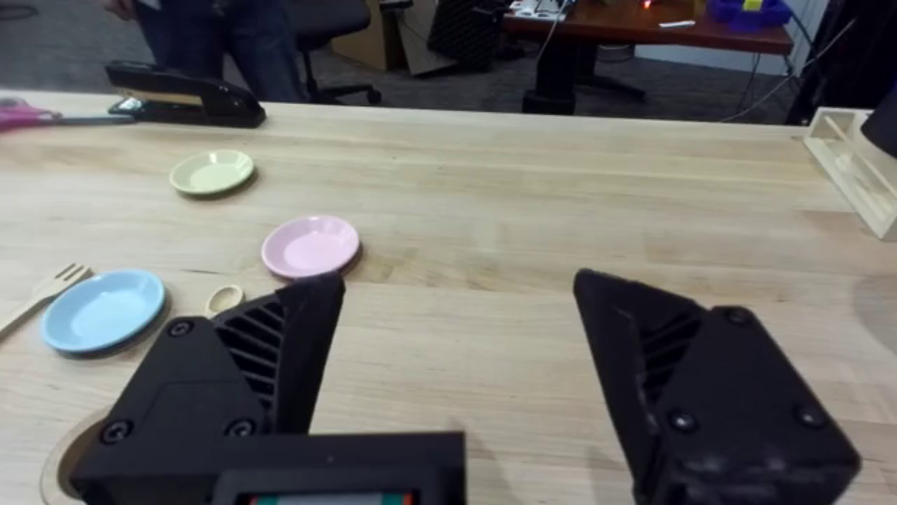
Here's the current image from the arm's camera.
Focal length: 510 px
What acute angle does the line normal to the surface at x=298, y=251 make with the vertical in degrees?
4 degrees
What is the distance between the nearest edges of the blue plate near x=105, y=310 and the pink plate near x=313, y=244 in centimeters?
7.2 centimetres
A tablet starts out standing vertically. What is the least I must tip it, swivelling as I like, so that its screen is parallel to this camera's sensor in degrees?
41 degrees
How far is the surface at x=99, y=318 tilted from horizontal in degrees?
1 degree
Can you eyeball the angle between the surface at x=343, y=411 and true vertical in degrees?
90 degrees
